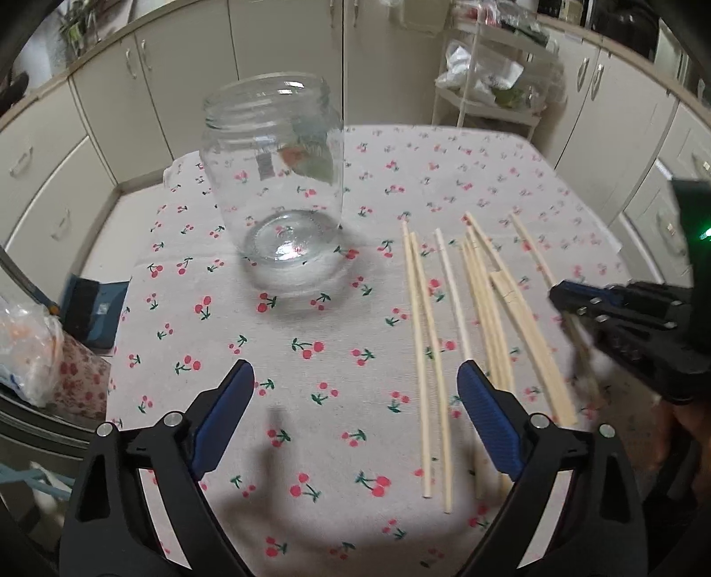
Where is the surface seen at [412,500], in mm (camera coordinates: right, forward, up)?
(31, 109, -111)

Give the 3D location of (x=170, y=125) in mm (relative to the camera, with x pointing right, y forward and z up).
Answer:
(-728, 760, 651)

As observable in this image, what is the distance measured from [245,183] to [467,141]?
12.00 inches

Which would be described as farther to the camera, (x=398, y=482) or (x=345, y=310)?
(x=345, y=310)

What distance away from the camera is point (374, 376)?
149mm

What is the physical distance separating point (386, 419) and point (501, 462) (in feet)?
0.264

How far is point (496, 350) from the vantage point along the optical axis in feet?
0.512

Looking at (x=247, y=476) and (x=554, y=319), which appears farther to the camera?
(x=554, y=319)

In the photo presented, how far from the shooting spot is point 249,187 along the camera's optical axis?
0.408 feet

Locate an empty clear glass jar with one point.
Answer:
(276,177)

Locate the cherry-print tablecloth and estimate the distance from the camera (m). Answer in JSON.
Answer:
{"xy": [311, 355], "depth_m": 0.156}

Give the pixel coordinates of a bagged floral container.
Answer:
(39, 351)

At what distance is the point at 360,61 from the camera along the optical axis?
27.56 inches

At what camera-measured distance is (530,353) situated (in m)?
0.155

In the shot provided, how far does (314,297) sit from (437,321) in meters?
0.081

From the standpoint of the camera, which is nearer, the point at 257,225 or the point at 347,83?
the point at 257,225

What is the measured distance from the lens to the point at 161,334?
0.507 ft

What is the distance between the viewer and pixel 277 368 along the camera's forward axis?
150mm

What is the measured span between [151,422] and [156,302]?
0.089 metres

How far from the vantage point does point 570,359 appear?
0.150 meters
